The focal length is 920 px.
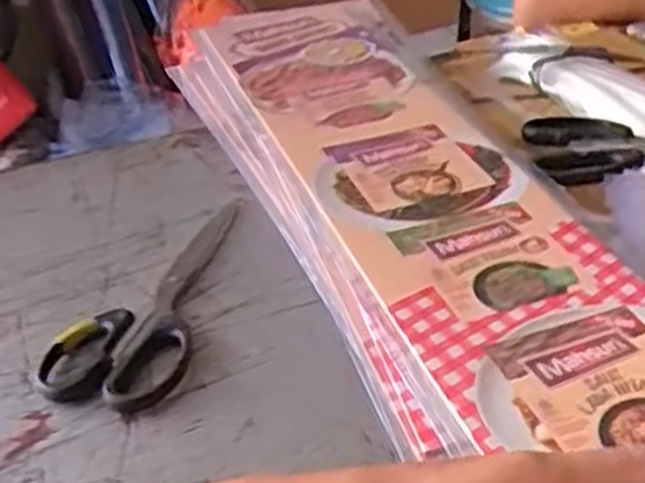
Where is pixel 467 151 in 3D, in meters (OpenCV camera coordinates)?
(0.090, -0.056, 0.573)

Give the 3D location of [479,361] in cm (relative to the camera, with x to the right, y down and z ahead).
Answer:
(7.0, 5.3, 40.5)

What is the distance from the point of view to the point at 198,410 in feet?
1.474

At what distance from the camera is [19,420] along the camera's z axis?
0.452 m

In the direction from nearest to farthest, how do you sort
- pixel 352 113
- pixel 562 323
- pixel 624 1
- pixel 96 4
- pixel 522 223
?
pixel 562 323, pixel 522 223, pixel 352 113, pixel 624 1, pixel 96 4

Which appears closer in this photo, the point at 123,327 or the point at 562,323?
the point at 562,323

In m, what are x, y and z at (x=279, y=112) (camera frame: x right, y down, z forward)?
(-0.029, -0.089, 0.645)

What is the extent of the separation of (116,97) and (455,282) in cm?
235.8

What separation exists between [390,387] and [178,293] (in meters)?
0.164

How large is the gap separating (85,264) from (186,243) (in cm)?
6.2

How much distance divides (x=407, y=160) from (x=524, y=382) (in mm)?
211

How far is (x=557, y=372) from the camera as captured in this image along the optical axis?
0.396m

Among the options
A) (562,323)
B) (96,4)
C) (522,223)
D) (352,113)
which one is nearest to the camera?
(562,323)

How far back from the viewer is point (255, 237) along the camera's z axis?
0.581 metres

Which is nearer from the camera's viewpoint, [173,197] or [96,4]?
[173,197]

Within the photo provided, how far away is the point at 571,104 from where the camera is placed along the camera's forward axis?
0.670 metres

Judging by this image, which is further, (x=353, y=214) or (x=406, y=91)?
(x=406, y=91)

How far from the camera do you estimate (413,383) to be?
1.332 feet

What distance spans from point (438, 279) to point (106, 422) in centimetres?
17.7

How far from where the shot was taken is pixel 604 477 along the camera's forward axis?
0.882 feet

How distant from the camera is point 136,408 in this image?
449 mm

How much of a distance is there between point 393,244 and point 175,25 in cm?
235.6

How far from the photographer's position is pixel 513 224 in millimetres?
497
